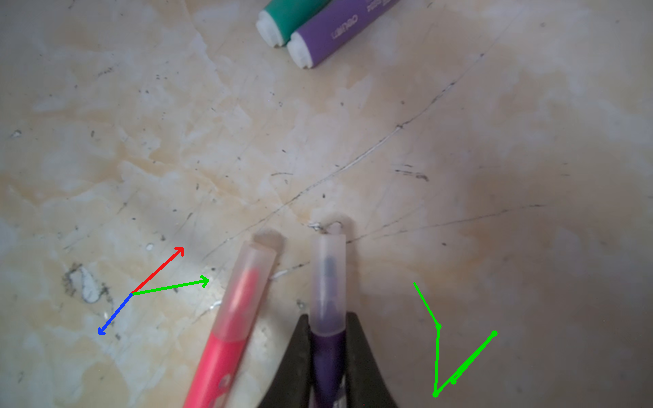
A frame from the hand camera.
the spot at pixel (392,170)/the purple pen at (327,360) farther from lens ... spot at pixel (392,170)
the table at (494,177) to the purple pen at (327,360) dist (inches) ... 4.2
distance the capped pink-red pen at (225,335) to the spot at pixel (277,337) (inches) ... 0.9
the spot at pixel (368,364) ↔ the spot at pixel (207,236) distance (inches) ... 3.4
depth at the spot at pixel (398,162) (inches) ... 4.4
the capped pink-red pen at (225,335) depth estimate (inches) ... 3.6
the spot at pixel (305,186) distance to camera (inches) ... 4.3
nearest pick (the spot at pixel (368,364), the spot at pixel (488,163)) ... spot at pixel (368,364)
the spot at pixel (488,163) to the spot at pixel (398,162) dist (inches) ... 1.7
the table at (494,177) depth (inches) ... 4.3
